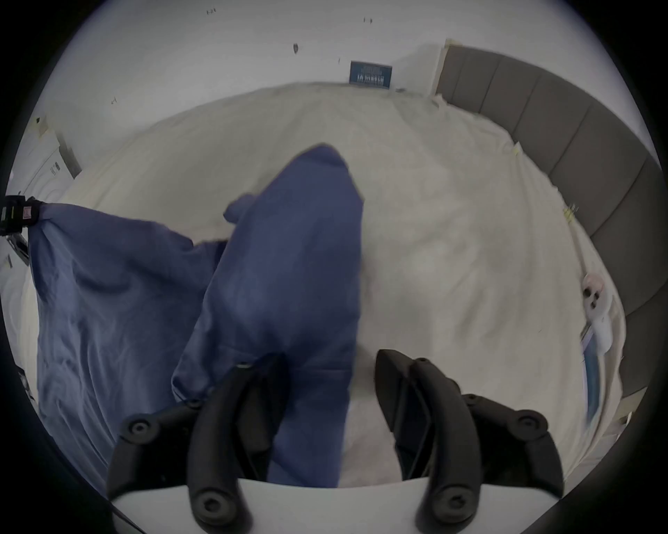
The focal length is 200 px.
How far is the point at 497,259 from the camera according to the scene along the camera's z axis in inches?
5.76

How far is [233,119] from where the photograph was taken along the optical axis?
0.955 feet

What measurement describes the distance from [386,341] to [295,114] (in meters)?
0.38

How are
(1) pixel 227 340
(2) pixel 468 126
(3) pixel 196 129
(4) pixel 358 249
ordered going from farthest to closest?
(2) pixel 468 126 → (3) pixel 196 129 → (4) pixel 358 249 → (1) pixel 227 340

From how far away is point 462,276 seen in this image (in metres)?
0.14

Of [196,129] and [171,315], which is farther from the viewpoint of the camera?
[196,129]

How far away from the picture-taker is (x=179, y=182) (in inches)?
7.29

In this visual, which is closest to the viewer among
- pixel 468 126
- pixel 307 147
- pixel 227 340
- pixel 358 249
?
pixel 227 340

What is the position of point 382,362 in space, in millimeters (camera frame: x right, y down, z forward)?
(28, 54, 103)

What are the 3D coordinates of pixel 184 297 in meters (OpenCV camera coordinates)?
(-0.120, 0.024, 0.128)

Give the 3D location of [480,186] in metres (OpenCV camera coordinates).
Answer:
(0.187, -0.103, 0.194)

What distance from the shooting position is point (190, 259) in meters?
0.13

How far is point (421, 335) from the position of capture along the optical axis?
0.12m

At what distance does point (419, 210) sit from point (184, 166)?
0.31 m

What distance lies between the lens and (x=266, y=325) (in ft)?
0.38

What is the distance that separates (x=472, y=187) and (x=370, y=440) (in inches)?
10.75

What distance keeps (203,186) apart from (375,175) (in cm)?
19.2

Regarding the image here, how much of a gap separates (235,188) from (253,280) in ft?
0.38

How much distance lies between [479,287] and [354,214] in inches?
4.74

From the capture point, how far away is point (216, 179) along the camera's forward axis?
0.18 m

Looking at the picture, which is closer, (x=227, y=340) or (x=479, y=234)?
(x=227, y=340)

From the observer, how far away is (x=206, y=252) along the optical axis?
139 mm

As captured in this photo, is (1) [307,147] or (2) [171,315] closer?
(2) [171,315]
